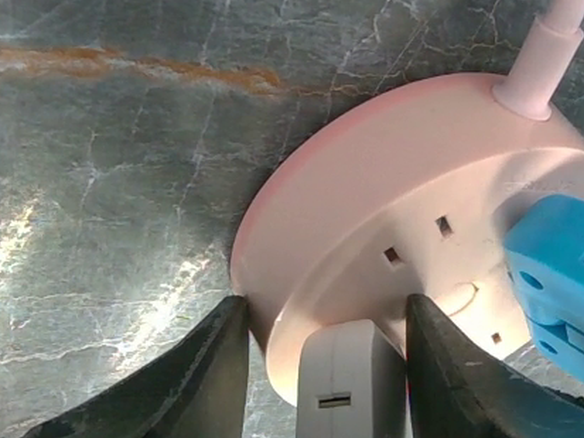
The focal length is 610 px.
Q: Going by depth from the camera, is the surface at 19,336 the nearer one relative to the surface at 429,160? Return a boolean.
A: false
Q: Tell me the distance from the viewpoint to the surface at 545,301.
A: 134 millimeters
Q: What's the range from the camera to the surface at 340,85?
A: 129 millimeters
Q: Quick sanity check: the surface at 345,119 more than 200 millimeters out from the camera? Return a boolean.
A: false
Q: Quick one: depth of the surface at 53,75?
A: 108 millimeters
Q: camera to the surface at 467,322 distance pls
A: 158 millimeters
